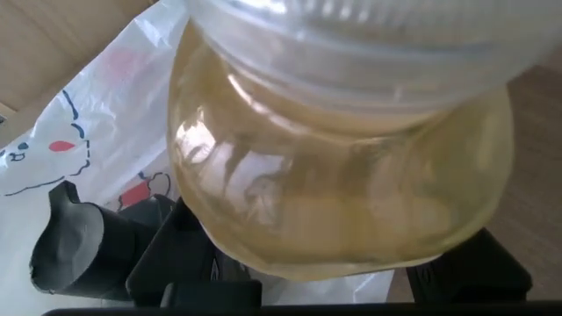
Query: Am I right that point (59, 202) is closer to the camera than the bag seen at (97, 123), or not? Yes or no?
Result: yes
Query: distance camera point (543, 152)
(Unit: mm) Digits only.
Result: 203
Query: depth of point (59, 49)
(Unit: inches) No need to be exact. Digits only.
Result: 17
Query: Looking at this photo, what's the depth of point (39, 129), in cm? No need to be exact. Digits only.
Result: 15
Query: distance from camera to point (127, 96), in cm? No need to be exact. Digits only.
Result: 15
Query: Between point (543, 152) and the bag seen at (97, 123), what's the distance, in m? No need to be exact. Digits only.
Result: 0.29
